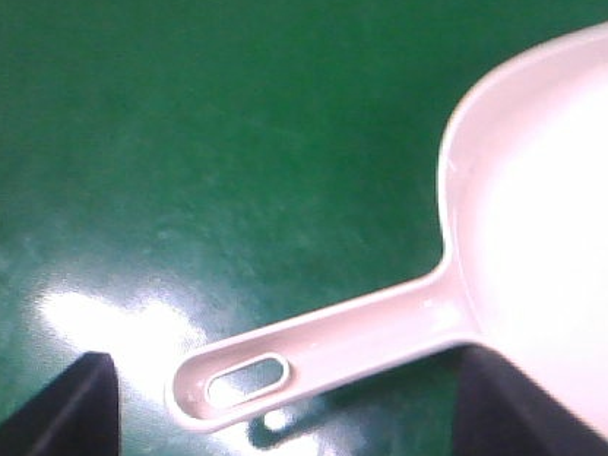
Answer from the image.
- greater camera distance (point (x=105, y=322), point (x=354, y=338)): point (x=105, y=322)
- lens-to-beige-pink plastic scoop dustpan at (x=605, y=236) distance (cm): 36.5
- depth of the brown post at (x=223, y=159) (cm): No brown post in view
